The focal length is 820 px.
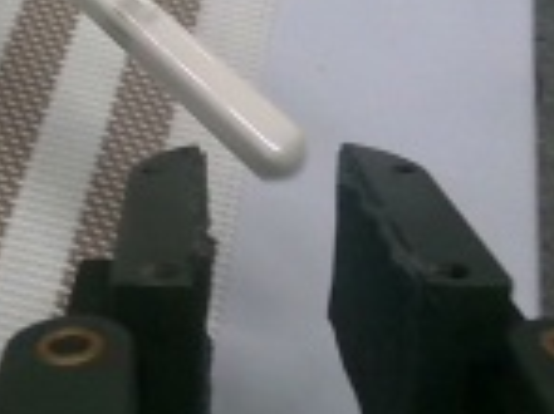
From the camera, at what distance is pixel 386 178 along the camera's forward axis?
0.10 metres

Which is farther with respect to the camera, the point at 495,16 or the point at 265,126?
the point at 495,16

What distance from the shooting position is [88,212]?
0.452 feet

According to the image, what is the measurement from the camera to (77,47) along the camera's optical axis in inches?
6.03

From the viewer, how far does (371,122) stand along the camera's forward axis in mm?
159

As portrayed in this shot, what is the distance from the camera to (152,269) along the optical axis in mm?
75

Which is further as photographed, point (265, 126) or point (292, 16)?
point (292, 16)

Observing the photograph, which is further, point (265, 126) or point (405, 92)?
point (405, 92)

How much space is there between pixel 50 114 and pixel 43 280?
0.03 meters

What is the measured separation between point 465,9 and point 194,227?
116mm

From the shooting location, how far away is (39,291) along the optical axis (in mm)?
130

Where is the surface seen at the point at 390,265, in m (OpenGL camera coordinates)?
(0.011, -0.006, -0.082)

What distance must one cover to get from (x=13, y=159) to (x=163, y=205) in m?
0.06

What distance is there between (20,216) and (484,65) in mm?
98

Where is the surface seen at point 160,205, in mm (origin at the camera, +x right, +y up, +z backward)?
(-13, 0, -87)

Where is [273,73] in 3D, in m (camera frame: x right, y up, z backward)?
(-0.001, 0.026, -0.160)

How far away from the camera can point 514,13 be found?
18.1 cm

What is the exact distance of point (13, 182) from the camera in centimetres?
13.7

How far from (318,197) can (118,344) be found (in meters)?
0.08

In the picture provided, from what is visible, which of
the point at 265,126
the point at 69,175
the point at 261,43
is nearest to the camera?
the point at 265,126

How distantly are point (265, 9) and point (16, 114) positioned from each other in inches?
2.19

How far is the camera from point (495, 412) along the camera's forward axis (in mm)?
76

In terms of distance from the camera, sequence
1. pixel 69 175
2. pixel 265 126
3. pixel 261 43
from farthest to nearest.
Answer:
1. pixel 261 43
2. pixel 69 175
3. pixel 265 126
